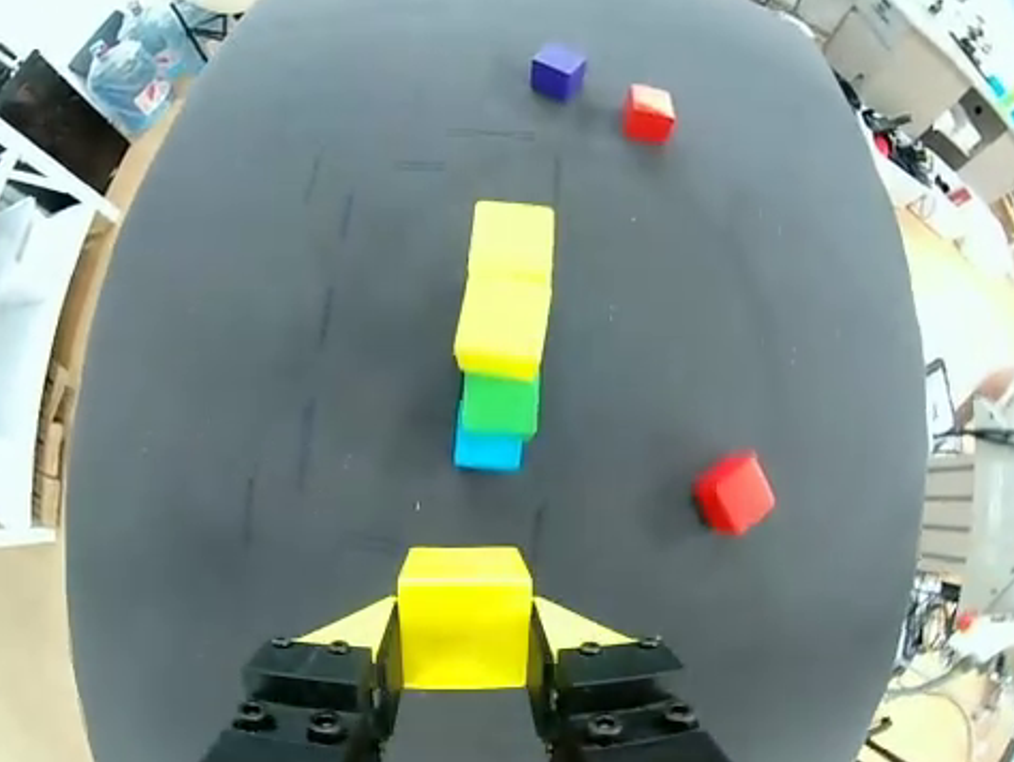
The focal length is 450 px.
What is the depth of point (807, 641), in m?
0.212
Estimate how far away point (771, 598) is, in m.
0.218
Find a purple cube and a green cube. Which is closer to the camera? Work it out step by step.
Purple cube: at (559, 69), depth ≈ 22.7 cm
Green cube: at (497, 403), depth ≈ 17.9 cm
Compare the depths: 17.9 < 22.7
Closer: green cube
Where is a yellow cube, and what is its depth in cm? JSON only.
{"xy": [512, 232], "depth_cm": 15.5}
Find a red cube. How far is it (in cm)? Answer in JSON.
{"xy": [649, 114], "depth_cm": 22.3}
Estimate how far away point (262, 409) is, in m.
0.246
